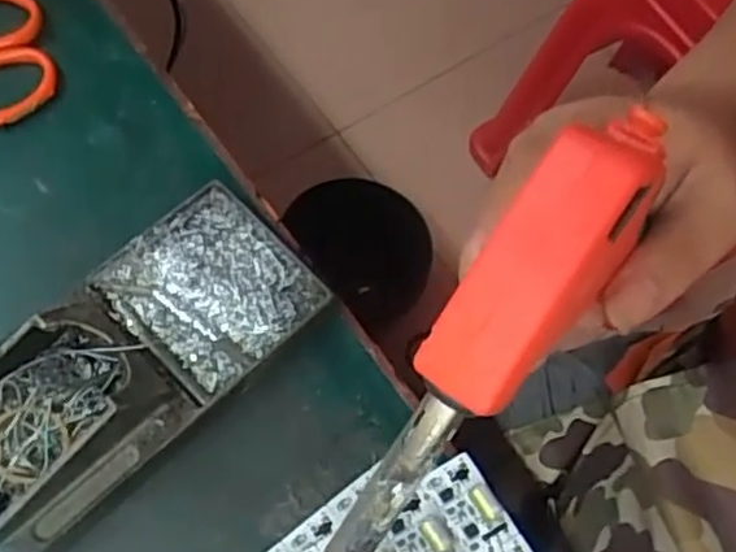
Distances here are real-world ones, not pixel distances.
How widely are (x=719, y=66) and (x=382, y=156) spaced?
40.73 inches

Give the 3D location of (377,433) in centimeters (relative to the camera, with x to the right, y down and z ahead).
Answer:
(0.4, 6.5, 33.0)

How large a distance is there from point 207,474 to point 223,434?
0.018 metres

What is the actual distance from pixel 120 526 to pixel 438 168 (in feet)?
3.760

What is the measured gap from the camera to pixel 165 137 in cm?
37.7

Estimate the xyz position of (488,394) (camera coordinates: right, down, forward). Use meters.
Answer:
(0.033, 0.033, 0.223)

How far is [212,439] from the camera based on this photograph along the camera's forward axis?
319 millimetres

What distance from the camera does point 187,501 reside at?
30.7 centimetres

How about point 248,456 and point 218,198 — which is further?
point 218,198

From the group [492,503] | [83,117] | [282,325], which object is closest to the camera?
[492,503]

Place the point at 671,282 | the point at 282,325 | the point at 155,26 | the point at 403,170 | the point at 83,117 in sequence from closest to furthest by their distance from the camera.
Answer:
the point at 671,282
the point at 282,325
the point at 83,117
the point at 155,26
the point at 403,170

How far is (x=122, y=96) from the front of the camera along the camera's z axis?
38.0cm

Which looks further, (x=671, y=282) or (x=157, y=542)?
(x=157, y=542)

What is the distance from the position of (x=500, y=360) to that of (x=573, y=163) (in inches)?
2.21

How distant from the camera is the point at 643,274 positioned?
26.5cm

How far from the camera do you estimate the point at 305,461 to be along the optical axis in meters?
0.322

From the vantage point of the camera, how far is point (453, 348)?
0.744 ft

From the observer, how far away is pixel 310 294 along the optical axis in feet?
1.130

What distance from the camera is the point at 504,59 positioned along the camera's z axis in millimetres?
1414

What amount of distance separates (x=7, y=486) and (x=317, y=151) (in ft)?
3.419

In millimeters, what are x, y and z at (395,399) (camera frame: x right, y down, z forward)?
(11, 52, 337)

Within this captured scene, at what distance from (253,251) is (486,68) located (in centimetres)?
114.3

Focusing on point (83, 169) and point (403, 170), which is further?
point (403, 170)
